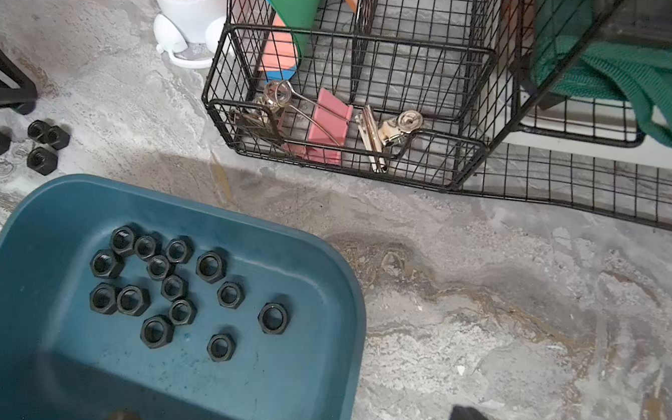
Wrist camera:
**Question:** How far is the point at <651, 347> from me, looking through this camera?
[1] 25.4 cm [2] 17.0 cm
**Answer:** [1] 25.4 cm

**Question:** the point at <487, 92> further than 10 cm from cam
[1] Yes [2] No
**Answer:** [1] Yes

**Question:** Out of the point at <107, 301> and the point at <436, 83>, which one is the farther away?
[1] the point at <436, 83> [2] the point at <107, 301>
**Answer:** [1] the point at <436, 83>

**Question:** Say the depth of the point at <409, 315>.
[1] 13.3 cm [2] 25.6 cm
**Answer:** [2] 25.6 cm

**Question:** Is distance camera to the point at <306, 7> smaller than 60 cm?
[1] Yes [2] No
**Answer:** [1] Yes

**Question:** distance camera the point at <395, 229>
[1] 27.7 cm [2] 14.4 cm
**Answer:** [1] 27.7 cm

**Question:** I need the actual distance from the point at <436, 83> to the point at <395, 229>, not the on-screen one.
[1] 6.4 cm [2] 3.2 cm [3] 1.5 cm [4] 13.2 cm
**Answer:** [4] 13.2 cm

